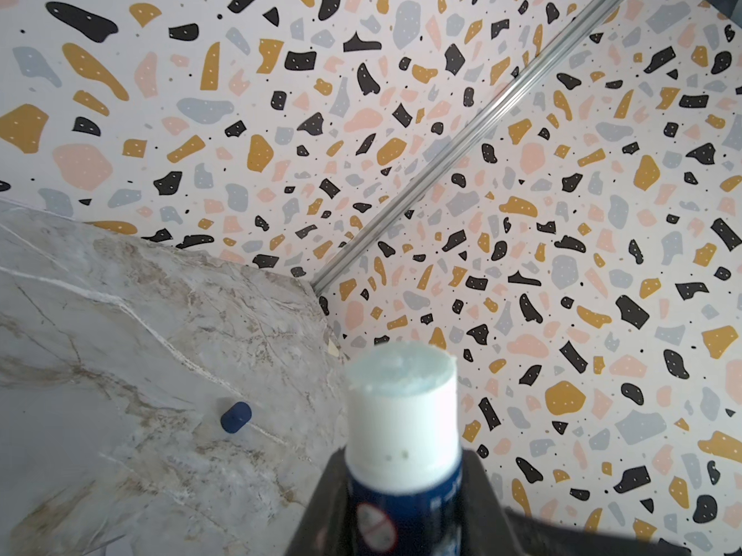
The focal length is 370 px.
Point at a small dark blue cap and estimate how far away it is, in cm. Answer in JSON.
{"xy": [237, 416], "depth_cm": 43.5}
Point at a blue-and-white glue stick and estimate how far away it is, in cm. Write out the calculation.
Position in the image: (403, 444)
Endpoints: (345, 460), (460, 460)
Span in pixels = 460 − 345 = 115 px
True span ≈ 2.3 cm
Distance = focal length × true span / span in pixels = 370 × 2.3 / 115 = 7.4 cm
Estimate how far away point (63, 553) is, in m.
0.269
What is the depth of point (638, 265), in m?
0.662
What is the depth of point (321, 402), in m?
0.609
